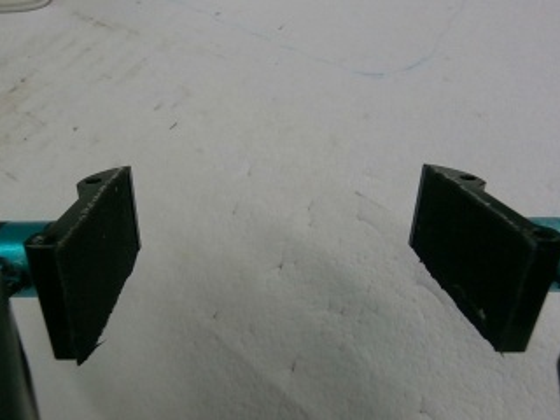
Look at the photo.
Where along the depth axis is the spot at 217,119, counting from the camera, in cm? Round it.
17 cm
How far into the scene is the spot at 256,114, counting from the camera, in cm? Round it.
17 cm
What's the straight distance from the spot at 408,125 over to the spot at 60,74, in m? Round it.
0.17 m
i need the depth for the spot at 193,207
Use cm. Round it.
14 cm
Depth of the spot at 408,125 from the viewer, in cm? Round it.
17 cm
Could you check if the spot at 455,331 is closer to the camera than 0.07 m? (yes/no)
No
